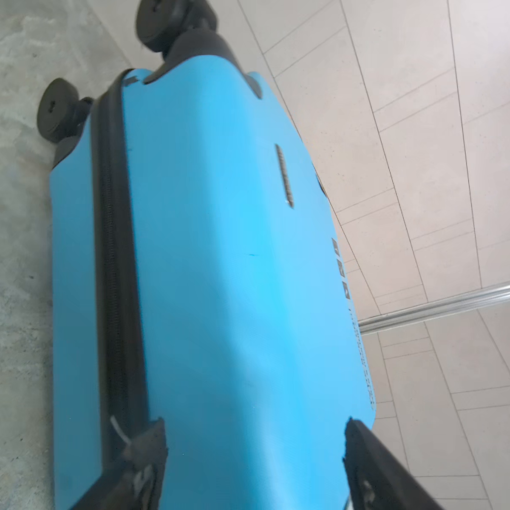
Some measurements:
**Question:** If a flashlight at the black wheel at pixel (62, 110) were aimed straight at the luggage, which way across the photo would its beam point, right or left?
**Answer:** right

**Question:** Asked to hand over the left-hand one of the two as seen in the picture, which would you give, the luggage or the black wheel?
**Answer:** the black wheel

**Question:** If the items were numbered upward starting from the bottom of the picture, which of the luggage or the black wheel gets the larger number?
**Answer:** the black wheel

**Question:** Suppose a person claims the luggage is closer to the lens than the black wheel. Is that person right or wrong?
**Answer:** right

